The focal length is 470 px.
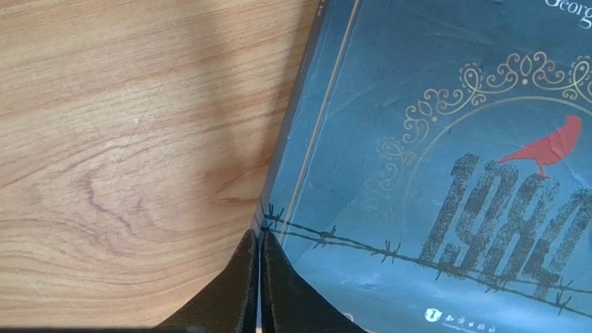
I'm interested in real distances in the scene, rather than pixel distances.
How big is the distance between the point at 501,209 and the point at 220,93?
0.093 metres

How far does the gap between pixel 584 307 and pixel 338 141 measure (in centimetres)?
9.6

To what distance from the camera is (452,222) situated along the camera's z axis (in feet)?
0.485

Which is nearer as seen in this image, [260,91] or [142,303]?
[260,91]

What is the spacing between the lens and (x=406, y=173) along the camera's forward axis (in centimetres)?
14.5

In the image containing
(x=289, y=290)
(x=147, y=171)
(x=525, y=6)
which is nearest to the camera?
(x=289, y=290)

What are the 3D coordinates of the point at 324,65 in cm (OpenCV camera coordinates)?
(0.8, -2.9, 13.8)

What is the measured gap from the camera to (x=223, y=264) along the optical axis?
0.554 feet

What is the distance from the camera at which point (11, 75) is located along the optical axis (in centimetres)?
13.8

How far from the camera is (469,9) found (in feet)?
0.438

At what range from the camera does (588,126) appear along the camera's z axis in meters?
0.141

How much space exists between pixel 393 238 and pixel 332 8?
0.071 metres

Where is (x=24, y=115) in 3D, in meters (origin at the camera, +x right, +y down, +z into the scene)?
(-0.085, -0.016, 0.143)

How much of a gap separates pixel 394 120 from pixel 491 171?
33mm

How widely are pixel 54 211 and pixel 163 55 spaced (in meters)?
0.065

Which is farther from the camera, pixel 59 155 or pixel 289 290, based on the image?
pixel 59 155

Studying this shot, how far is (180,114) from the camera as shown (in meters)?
0.149

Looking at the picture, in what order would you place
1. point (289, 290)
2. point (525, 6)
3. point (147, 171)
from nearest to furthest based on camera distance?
point (289, 290) < point (525, 6) < point (147, 171)

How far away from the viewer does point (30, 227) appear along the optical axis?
0.508 ft

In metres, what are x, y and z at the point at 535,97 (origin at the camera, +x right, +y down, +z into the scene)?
(0.068, -0.019, 0.139)

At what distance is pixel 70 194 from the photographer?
15.3cm

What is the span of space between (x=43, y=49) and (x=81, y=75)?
0.013m

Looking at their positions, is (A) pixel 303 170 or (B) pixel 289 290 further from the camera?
(A) pixel 303 170
